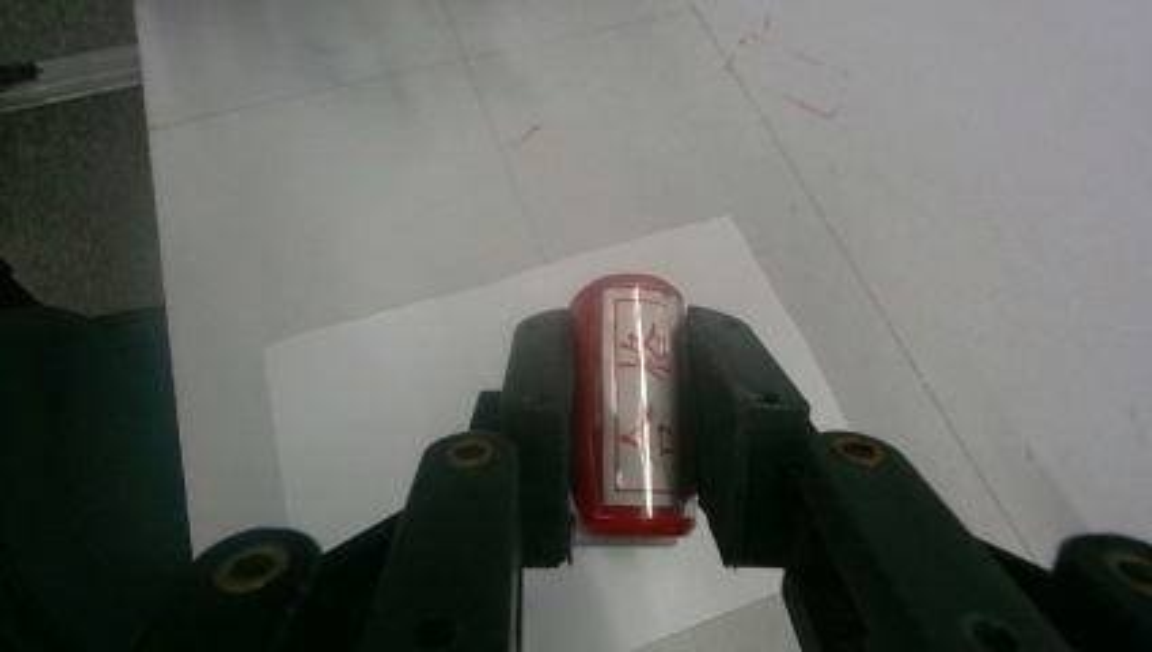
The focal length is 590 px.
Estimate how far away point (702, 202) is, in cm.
19.1
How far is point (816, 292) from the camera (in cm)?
18.0
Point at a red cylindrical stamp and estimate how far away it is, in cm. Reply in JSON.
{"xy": [628, 479], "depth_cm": 8.7}
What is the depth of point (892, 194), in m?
0.197
